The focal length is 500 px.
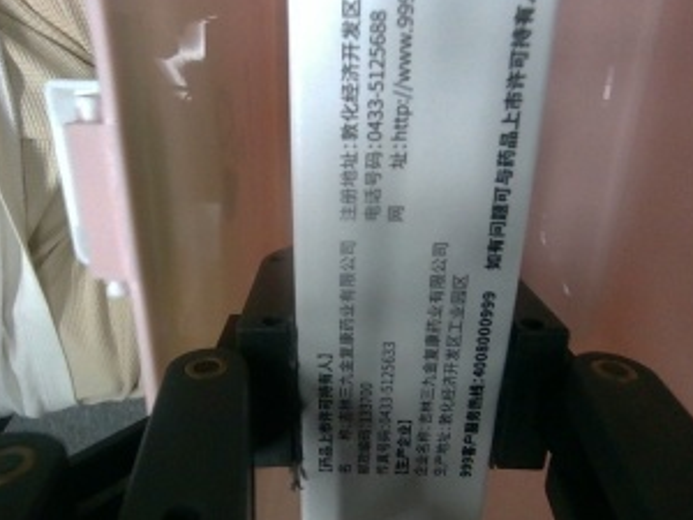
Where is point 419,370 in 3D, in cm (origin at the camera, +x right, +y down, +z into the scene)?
(1.0, 1.6, 7.3)

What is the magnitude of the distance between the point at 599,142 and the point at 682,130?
0.030 m

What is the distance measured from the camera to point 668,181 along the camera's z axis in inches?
8.19

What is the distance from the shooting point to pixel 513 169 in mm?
62

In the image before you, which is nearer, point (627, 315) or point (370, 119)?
point (370, 119)

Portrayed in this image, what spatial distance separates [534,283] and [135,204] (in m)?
0.185

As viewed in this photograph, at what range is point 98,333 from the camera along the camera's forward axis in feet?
0.996

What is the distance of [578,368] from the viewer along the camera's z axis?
0.073m

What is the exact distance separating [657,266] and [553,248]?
0.044 m

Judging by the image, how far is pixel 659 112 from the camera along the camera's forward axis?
7.87 inches

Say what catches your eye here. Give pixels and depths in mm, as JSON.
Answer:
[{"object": "white medicine carton", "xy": [407, 220], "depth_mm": 65}]

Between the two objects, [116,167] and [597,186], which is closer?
[116,167]

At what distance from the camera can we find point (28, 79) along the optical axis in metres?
0.249

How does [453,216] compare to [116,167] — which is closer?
[453,216]

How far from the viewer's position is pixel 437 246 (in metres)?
0.066

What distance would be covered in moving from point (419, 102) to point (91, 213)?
0.237 feet

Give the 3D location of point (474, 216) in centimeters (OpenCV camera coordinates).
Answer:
(1.6, -0.6, 6.5)

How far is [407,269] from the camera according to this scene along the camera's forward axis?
6.7cm
